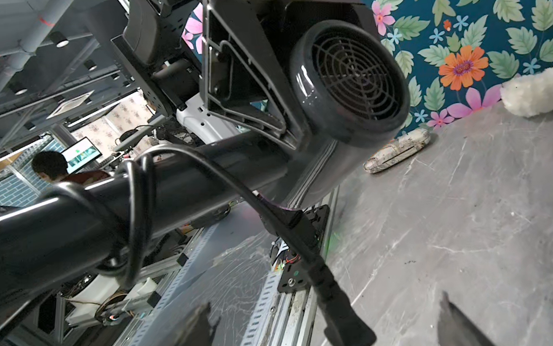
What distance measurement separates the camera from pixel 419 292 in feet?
1.177

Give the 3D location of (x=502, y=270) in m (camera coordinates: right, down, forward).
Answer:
(0.267, 0.108, 0.308)

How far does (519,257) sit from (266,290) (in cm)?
41.4

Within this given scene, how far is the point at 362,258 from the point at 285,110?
390 mm

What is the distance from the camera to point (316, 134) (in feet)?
0.465

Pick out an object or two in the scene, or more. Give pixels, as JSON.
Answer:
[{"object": "plug", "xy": [344, 341]}]

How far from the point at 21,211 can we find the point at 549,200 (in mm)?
499

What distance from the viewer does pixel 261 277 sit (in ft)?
1.983

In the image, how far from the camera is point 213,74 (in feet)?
0.549

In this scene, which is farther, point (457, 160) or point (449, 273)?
point (457, 160)

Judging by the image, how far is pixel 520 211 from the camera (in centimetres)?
34.3

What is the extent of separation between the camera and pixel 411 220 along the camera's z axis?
45.8 centimetres

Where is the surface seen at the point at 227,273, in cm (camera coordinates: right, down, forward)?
(-10.8, 21.8, 70.2)

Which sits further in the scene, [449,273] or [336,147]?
[449,273]

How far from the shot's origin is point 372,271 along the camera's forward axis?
433 millimetres

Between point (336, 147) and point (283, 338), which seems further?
point (283, 338)

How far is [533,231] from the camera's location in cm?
31.4

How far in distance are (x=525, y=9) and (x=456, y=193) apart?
0.398 metres
